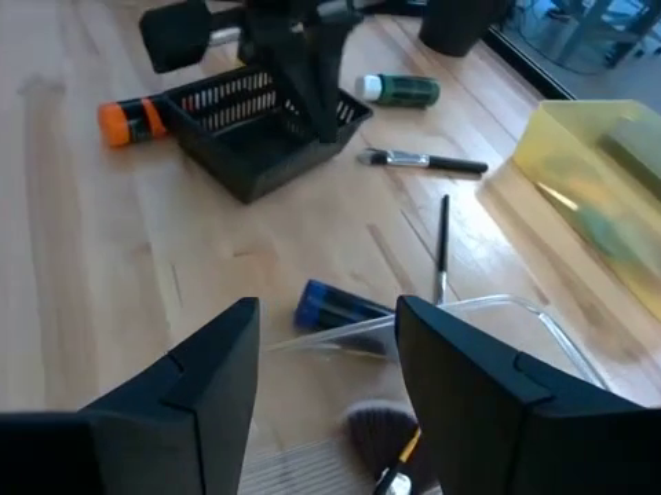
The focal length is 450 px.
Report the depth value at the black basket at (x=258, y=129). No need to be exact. ~43cm
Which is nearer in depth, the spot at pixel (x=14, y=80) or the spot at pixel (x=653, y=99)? the spot at pixel (x=14, y=80)
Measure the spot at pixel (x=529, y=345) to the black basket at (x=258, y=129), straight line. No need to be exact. ~30cm
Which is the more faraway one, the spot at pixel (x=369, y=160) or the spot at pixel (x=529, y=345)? the spot at pixel (x=369, y=160)
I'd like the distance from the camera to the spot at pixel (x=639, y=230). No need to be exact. ~42cm
